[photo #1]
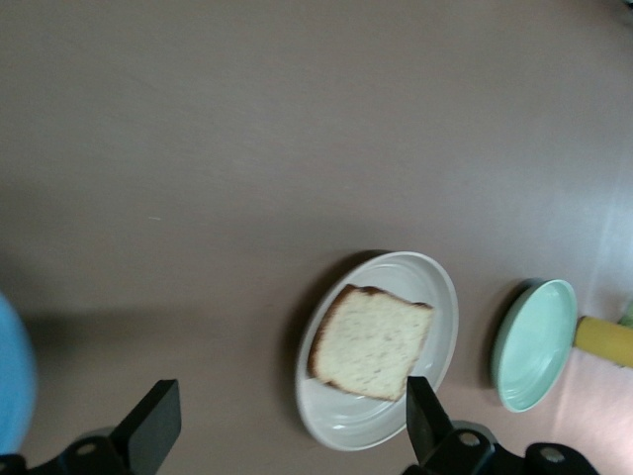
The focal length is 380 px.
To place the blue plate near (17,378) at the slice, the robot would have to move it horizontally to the right in the image.
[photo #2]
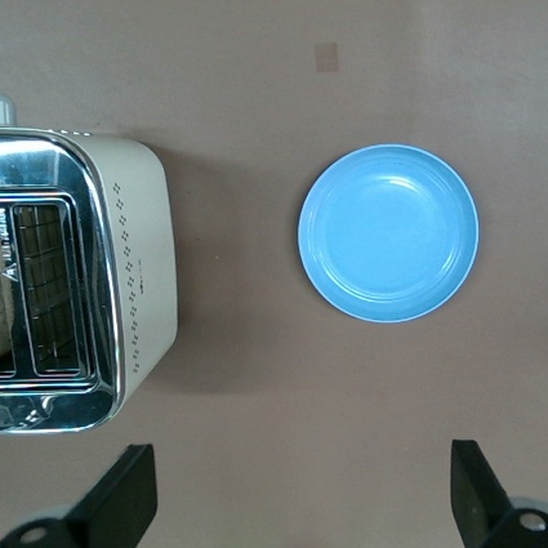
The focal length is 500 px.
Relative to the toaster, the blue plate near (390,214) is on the right in the image.
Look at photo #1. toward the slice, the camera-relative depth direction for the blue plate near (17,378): farther
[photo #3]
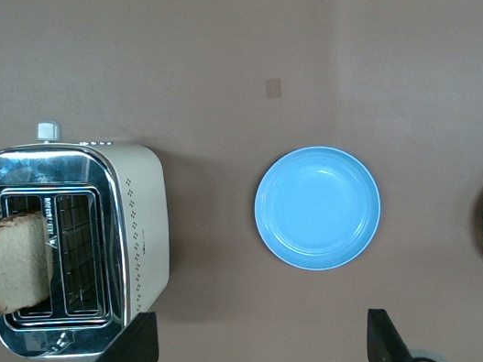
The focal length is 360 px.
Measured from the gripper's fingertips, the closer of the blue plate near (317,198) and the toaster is the toaster.
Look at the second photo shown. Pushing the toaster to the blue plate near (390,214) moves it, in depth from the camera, farther
